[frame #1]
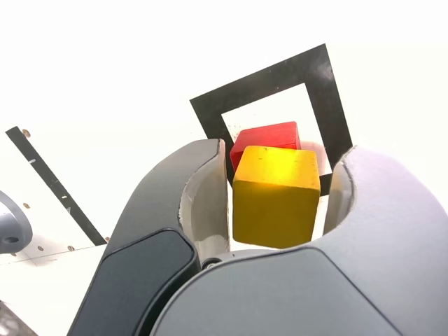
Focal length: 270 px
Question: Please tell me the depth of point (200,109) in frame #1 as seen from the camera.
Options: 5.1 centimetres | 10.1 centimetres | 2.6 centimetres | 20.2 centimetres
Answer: 20.2 centimetres

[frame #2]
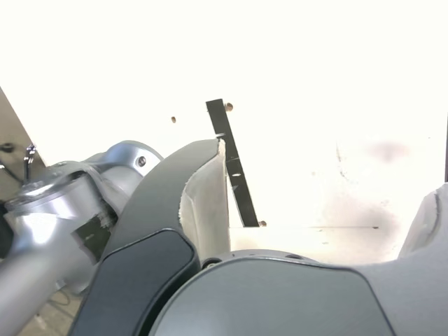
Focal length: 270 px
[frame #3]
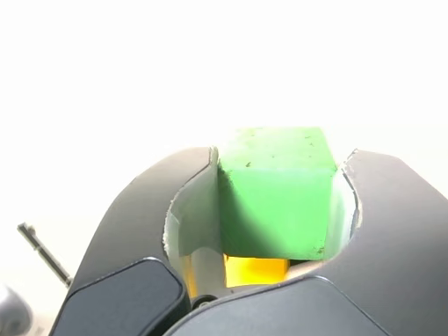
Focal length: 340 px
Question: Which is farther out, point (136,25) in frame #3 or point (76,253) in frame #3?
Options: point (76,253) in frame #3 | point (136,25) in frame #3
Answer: point (76,253) in frame #3

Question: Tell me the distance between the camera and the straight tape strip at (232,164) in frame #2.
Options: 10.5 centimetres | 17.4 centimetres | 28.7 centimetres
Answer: 28.7 centimetres

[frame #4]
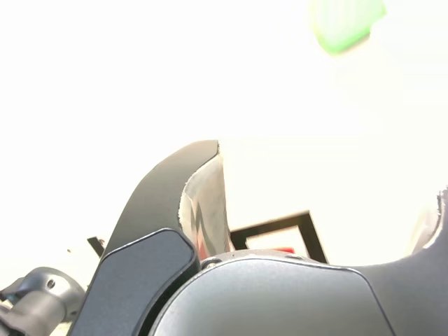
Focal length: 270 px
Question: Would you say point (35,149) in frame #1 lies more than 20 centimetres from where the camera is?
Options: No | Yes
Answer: Yes

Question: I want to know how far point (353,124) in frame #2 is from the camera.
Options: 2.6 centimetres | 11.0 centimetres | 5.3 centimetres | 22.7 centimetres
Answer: 22.7 centimetres

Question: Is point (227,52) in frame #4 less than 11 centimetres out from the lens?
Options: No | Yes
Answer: No

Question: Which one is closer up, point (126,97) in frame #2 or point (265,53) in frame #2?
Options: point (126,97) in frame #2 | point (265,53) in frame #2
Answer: point (265,53) in frame #2

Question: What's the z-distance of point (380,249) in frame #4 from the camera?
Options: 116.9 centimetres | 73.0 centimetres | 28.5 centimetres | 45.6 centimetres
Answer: 28.5 centimetres

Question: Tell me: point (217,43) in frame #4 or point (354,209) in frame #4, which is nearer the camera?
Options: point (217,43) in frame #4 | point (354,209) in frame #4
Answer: point (217,43) in frame #4

